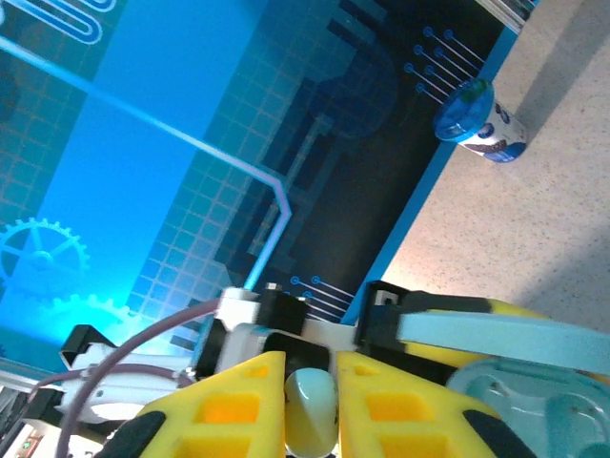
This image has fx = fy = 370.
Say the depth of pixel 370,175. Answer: About 74.0 cm from the camera.
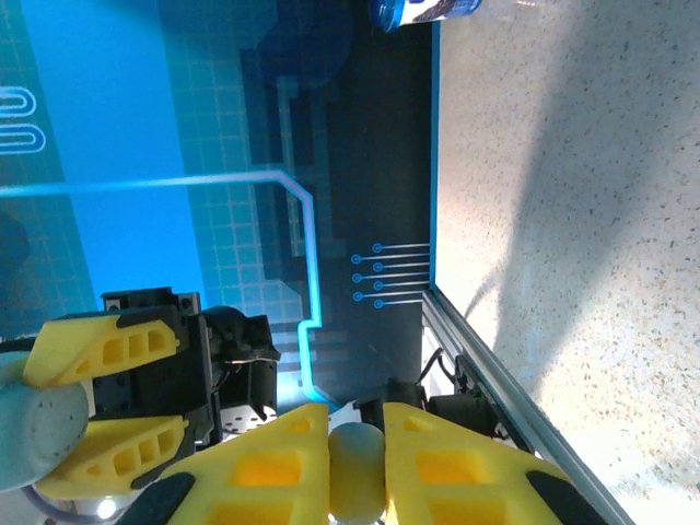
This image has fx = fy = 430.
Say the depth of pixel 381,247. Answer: About 77.5 cm from the camera.
